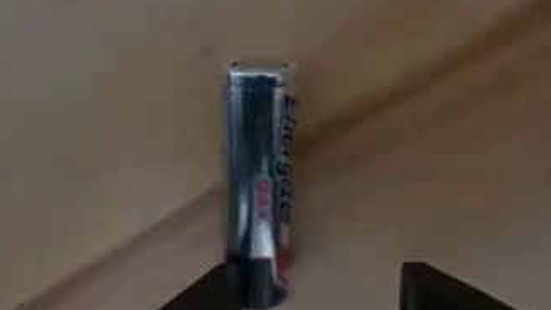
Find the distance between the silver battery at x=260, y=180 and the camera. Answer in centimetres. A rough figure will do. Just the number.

10

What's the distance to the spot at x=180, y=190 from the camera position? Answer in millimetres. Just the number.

117

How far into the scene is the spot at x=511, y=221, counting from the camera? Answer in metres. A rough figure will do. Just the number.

0.11

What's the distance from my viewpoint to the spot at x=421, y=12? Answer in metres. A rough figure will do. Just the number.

0.10

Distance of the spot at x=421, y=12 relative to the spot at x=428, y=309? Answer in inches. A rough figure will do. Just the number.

2

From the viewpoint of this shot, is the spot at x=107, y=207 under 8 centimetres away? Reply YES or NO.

NO.

